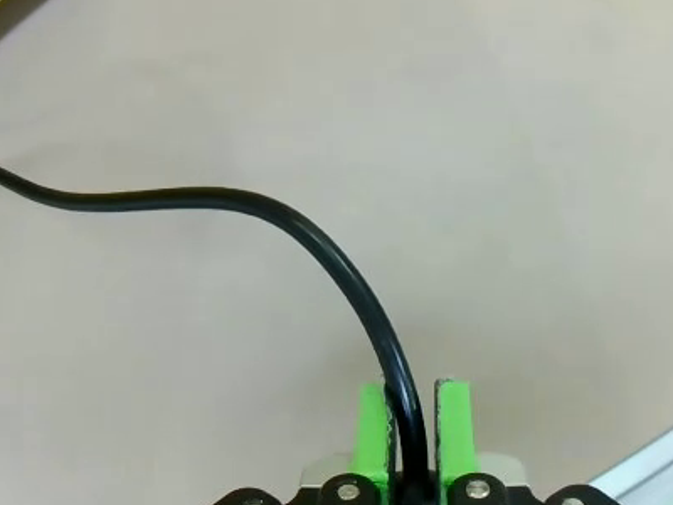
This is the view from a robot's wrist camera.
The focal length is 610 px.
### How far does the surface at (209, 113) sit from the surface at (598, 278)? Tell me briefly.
Somewhere around 228 mm.

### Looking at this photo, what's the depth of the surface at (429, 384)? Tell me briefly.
About 315 mm from the camera.

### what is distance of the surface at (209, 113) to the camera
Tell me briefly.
About 322 mm.

